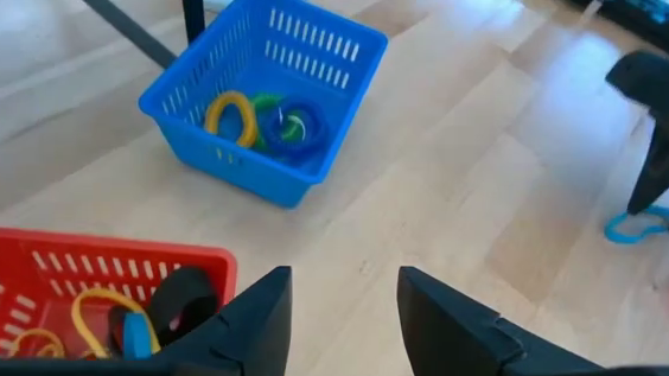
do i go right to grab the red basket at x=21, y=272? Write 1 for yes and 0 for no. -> 0
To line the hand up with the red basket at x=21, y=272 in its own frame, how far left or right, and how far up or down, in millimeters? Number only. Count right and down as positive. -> (-146, 31)
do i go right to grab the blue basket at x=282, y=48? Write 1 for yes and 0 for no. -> 0
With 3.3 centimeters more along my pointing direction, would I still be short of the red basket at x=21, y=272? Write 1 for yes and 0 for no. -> 1
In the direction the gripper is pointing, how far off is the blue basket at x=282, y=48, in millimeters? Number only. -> 247
